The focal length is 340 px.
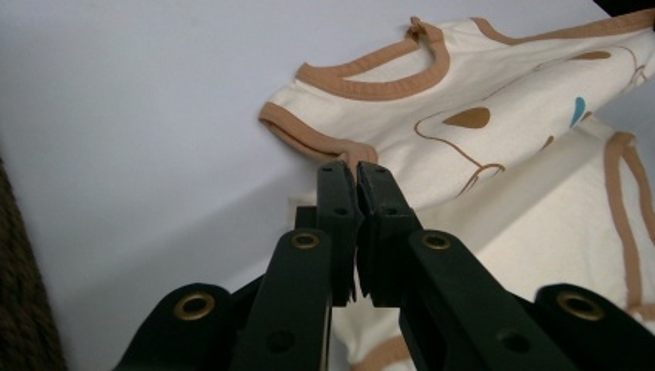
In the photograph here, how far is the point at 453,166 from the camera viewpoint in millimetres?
170

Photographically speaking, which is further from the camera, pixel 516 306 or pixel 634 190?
pixel 634 190

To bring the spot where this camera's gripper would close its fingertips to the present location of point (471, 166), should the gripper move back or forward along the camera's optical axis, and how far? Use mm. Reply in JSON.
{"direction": "forward", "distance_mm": 60}

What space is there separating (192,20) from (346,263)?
0.744ft

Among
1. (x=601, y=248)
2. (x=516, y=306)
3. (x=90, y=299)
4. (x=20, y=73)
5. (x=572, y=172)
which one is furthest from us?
(x=572, y=172)

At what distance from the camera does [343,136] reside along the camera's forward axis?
0.719 feet

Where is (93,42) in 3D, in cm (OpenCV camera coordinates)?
(-14.7, -9.0, 21.0)

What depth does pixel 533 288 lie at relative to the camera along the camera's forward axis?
209 mm

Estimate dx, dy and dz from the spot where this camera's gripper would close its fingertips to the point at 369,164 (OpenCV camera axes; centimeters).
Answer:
(0.4, -1.4, 0.2)

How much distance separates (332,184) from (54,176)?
160 mm

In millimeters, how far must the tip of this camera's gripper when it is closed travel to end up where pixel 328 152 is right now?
96

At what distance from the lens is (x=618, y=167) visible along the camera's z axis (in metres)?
0.27

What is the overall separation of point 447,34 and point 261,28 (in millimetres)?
156

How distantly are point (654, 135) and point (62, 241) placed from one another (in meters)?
0.46

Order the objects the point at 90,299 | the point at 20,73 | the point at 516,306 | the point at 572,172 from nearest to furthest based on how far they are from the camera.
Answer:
1. the point at 516,306
2. the point at 90,299
3. the point at 20,73
4. the point at 572,172

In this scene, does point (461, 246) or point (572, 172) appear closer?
point (461, 246)

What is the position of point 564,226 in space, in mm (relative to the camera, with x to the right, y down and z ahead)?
(170, 30, 236)

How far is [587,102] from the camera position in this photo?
19.6 centimetres

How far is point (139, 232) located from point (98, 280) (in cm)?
2.8

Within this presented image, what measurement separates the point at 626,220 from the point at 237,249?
28.3cm

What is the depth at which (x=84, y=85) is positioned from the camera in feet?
0.64

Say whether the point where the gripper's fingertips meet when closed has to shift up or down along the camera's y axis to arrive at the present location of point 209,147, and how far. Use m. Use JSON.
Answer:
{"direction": "up", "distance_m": 0.029}

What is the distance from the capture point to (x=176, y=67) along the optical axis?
0.710 feet

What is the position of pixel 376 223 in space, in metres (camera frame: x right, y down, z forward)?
(0.012, 0.009, 0.082)

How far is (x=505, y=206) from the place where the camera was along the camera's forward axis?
0.23 meters

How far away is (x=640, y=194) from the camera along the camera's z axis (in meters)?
0.27

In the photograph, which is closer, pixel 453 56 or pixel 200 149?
pixel 200 149
